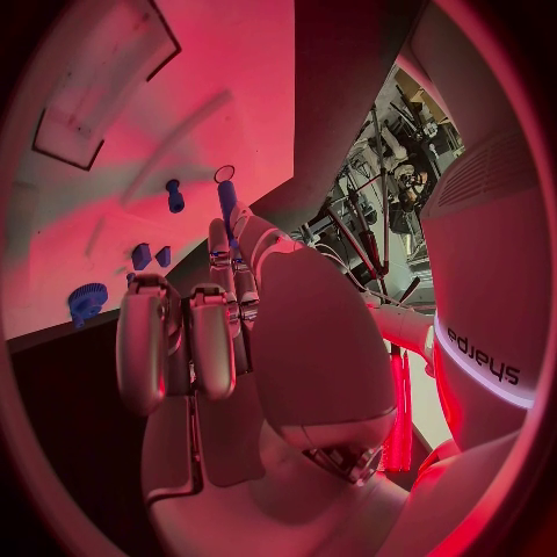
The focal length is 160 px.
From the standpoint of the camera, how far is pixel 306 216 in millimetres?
551

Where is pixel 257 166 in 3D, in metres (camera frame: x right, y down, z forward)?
(-0.020, -0.105, 0.165)

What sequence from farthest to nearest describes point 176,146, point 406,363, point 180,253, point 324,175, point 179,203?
point 406,363
point 324,175
point 180,253
point 179,203
point 176,146

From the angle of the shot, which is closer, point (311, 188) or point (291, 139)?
point (291, 139)

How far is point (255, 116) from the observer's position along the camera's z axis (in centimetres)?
10.4

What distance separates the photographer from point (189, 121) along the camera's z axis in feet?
0.247

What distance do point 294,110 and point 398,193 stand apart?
9.890 feet

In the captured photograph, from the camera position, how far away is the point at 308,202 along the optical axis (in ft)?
1.346

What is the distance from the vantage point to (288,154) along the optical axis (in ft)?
0.586

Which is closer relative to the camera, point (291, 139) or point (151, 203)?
point (151, 203)

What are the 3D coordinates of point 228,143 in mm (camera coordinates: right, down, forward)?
(-40, -93, 112)

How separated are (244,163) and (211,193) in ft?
0.145

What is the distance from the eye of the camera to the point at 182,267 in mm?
295

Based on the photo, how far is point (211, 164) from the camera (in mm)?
120

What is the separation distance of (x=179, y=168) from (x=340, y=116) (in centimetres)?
19.4

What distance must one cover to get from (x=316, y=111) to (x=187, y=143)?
135mm

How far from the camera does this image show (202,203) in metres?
0.160

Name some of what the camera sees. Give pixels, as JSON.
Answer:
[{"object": "blue peg", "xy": [229, 200]}]
